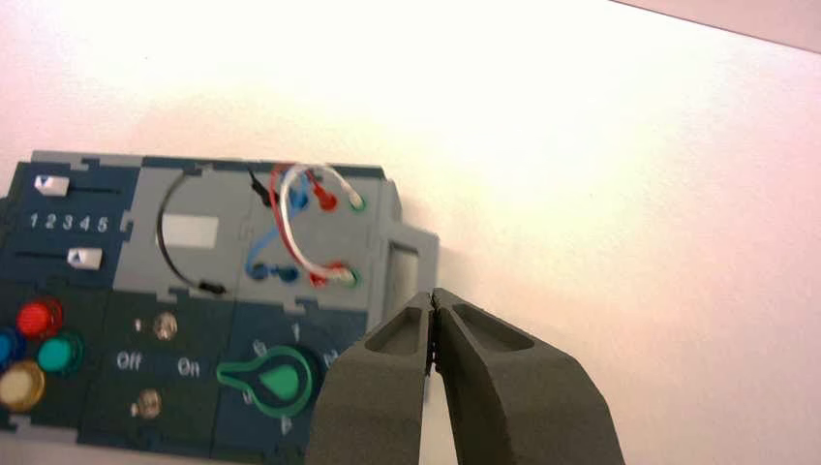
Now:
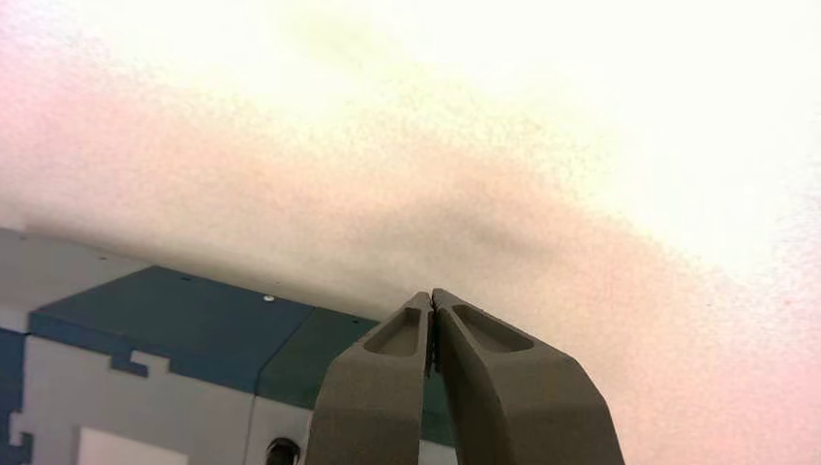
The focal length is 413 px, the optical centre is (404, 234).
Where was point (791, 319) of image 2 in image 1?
[561, 153]
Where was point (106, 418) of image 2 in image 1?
[173, 206]
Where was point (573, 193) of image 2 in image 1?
[427, 111]
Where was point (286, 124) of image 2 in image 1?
[271, 104]
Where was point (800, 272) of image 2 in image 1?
[556, 128]
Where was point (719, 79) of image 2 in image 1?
[484, 50]
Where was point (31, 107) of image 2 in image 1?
[128, 120]
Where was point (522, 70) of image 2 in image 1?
[389, 61]
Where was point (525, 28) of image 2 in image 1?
[387, 44]
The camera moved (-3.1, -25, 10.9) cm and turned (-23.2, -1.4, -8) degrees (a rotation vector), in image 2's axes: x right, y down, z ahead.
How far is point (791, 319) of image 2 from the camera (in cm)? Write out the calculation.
Same point in image 1: (561, 153)
Lens distortion: small
Corrected for the turn = (561, 153) rotated by (23.2, 1.4, 8) degrees = (626, -19)
Disparity in y = -19 − 319 = -338 px
Pixels from centre = -19 − 234 = -253 px
Depth = (focal length × move down − pixels from centre × move ahead) / disparity = (413 × (-25) − (-253) × 10.9) / (-338) = (-10325 − (-2757.7)) / (-338) = -7567.3 / (-338) = 22.4 cm
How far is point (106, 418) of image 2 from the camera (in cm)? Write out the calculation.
Same point in image 1: (173, 206)
Lens distortion: small
Corrected for the turn = (173, 206) rotated by (23.2, 1.4, 8) degrees = (175, -12)
Disparity in y = -12 − 418 = -430 px
Pixels from centre = -12 − 234 = -246 px
Depth = (focal length × move down − pixels from centre × move ahead) / disparity = (413 × (-25) − (-246) × 10.9) / (-430) = (-10325 − (-2681.4)) / (-430) = -7643.6 / (-430) = 17.8 cm
